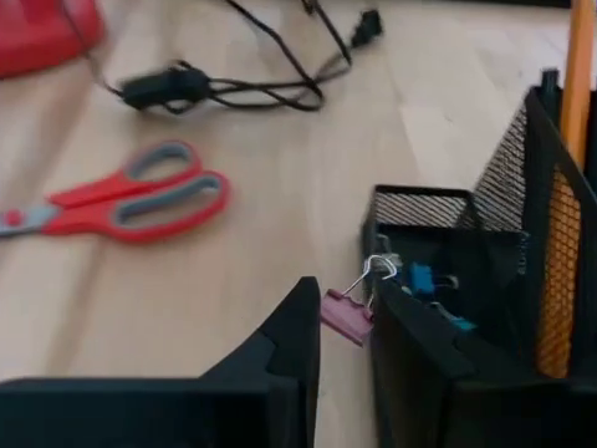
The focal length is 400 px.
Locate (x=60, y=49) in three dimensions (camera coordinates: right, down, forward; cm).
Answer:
(-18.5, -13.6, 31.3)

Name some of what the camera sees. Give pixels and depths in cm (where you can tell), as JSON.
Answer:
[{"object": "black mesh organizer", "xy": [551, 286]}, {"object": "orange pencil", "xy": [567, 198], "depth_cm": 14.1}, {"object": "red-handled steel scissors", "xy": [91, 204], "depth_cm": 22.5}, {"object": "wood table", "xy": [16, 325], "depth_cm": 18.7}]

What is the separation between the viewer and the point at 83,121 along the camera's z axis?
11.06 inches

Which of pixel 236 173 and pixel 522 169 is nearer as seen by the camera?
pixel 522 169

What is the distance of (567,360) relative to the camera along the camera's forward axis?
5.62 inches

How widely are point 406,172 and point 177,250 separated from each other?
15.6 cm

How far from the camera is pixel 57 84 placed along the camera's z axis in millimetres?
306

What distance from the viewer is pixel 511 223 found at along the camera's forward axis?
16.9cm

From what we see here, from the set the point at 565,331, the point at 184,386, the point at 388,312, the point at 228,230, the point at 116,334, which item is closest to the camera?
the point at 184,386

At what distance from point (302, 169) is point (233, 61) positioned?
141mm

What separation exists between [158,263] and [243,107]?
14.3 cm

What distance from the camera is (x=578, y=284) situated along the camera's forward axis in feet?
0.454

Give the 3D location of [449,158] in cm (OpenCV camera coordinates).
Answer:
(10.7, -4.6, 28.4)

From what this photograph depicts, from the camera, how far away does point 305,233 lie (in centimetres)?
23.3

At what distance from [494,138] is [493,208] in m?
0.144

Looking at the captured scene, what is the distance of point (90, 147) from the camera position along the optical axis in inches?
10.44

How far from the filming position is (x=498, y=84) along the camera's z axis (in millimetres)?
351

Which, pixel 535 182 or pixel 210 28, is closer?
pixel 535 182
